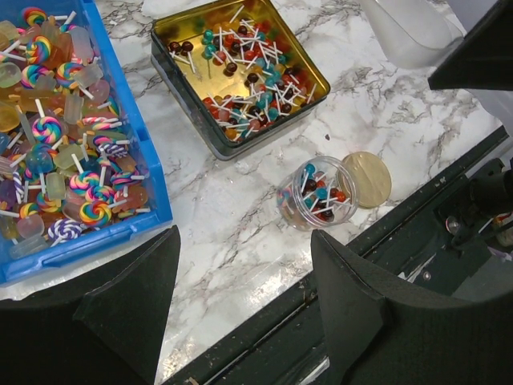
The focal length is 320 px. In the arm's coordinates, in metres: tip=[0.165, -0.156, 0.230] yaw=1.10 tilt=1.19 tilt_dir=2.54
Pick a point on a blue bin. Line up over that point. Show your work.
Blue bin: at (93, 242)
Going straight down, the gripper lands at: (191, 268)
Offset right in the image ≈ -0.093 m
Offset up in the image ≈ 0.017 m
Image right, in the arm's axes = (cos(yaw), sin(yaw)) = (cos(1.10), sin(1.10)) = (0.454, 0.891)
Image up, in the arm's axes = (-sin(yaw), cos(yaw)) = (-0.891, 0.454)
Move = offset right · image right + offset up · image up = -0.093 · (0.454, 0.891) + 0.017 · (-0.891, 0.454) = (-0.057, -0.075) m
Target = tip + move = (0.165, -0.156) + (-0.057, -0.075) = (0.108, -0.231) m
Length of the move = √((-0.057)² + (-0.075)²) = 0.094 m
Already lined up (within 0.02 m)? 0.094 ≥ 0.02, so no
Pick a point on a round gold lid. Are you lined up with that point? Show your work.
Round gold lid: at (367, 168)
Going straight down, the gripper lands at: (191, 268)
Offset right in the image ≈ 0.240 m
Offset up in the image ≈ 0.145 m
Image right, in the arm's axes = (cos(yaw), sin(yaw)) = (cos(1.10), sin(1.10)) = (0.454, 0.891)
Image up, in the arm's axes = (-sin(yaw), cos(yaw)) = (-0.891, 0.454)
Move = offset right · image right + offset up · image up = 0.240 · (0.454, 0.891) + 0.145 · (-0.891, 0.454) = (-0.020, 0.280) m
Target = tip + move = (0.165, -0.156) + (-0.020, 0.280) = (0.145, 0.124) m
Length of the move = √((-0.020)² + 0.280²) = 0.281 m
Lined up (within 0.02 m)? 0.281 ≥ 0.02, so no
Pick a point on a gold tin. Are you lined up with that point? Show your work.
Gold tin: at (186, 26)
Going straight down, the gripper lands at: (191, 268)
Offset right in the image ≈ -0.029 m
Offset up in the image ≈ 0.301 m
Image right, in the arm's axes = (cos(yaw), sin(yaw)) = (cos(1.10), sin(1.10)) = (0.454, 0.891)
Image up, in the arm's axes = (-sin(yaw), cos(yaw)) = (-0.891, 0.454)
Move = offset right · image right + offset up · image up = -0.029 · (0.454, 0.891) + 0.301 · (-0.891, 0.454) = (-0.281, 0.111) m
Target = tip + move = (0.165, -0.156) + (-0.281, 0.111) = (-0.116, -0.045) m
Length of the move = √((-0.281)² + 0.111²) = 0.302 m
Lined up (within 0.02 m)? 0.302 ≥ 0.02, so no
